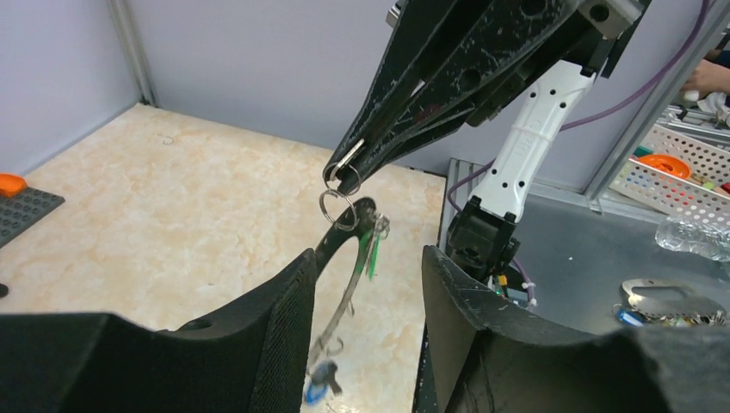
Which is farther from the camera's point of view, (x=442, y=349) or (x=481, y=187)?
(x=481, y=187)

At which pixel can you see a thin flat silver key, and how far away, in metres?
(348, 159), 0.168 metres

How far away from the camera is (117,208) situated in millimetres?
597

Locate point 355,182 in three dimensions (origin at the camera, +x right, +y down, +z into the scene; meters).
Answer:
(-0.007, -0.011, 0.173)

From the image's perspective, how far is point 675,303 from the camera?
0.577 meters

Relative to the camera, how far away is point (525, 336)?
67 mm

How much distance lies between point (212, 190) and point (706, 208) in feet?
3.067

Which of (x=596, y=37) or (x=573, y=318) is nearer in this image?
(x=596, y=37)

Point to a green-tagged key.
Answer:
(372, 252)

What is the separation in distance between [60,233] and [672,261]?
1.009m

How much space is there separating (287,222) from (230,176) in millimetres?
159

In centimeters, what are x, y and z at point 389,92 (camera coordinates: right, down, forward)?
(0.8, -4.7, 15.2)

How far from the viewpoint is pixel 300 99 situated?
79.2 cm

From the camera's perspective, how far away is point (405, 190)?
2.352 feet

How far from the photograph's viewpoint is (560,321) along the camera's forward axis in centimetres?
53.8

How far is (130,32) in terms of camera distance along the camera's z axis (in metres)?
0.769

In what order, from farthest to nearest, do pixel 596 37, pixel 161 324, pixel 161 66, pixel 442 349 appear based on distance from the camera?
pixel 161 66 → pixel 161 324 → pixel 596 37 → pixel 442 349

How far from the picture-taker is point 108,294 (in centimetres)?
48.7

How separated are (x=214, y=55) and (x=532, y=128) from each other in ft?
2.154
